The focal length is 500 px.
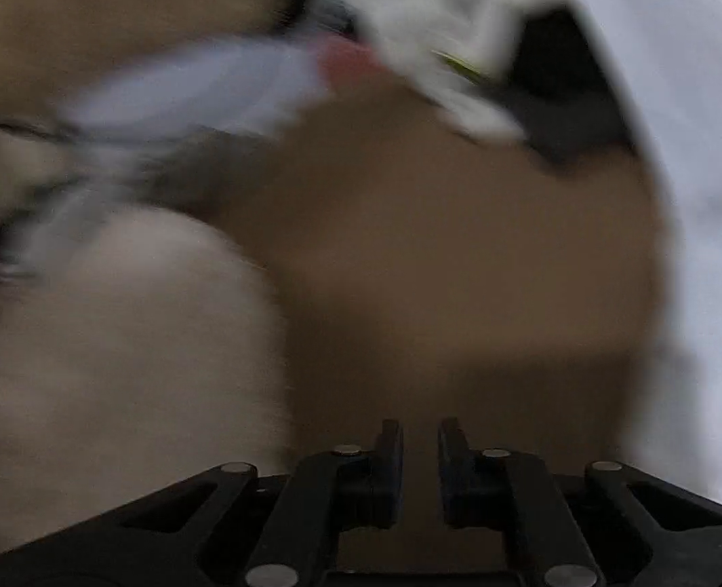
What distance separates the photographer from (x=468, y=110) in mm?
366

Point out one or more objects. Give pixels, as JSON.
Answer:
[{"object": "brown table", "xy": [426, 269]}]

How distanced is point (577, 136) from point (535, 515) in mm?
320

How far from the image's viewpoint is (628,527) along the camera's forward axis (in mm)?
62

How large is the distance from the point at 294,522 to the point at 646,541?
0.052 metres

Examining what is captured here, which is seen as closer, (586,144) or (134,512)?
(134,512)

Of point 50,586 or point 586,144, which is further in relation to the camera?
point 586,144

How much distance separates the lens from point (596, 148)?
32.5cm

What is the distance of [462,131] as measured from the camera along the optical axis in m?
0.372

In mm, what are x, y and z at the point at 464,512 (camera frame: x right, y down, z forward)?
(19, 42, 90)

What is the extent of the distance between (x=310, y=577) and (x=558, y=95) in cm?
37.7

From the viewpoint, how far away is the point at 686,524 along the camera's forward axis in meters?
0.064

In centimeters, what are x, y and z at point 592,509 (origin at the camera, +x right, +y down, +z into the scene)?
(4.0, 3.8, 7.6)

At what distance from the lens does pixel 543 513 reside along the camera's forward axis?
0.070 metres

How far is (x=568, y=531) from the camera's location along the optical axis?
0.063 meters

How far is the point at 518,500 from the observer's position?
0.074 meters

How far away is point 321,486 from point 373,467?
0.018m
